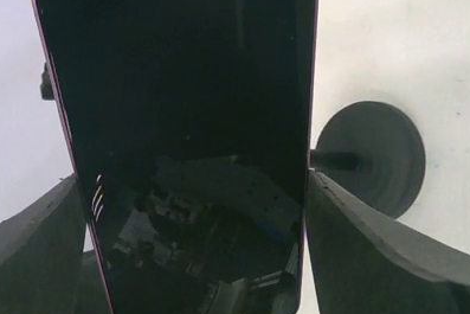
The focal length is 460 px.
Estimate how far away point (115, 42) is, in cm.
11.8
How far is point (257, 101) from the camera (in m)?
0.128
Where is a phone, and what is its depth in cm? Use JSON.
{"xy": [180, 34], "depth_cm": 11.8}
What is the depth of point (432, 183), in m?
0.369
